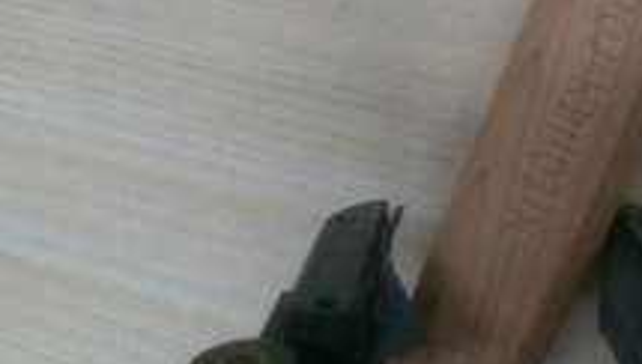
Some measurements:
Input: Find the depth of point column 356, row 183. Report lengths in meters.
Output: Approximately 0.124 m.
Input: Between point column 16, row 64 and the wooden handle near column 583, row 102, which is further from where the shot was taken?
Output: Point column 16, row 64.
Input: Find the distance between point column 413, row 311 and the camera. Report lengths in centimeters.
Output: Approximately 8.7 cm.
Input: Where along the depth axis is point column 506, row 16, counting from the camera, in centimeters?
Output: Approximately 10.9 cm.
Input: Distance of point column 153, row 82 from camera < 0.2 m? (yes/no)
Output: Yes.
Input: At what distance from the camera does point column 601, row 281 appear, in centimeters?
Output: Approximately 9.0 cm.
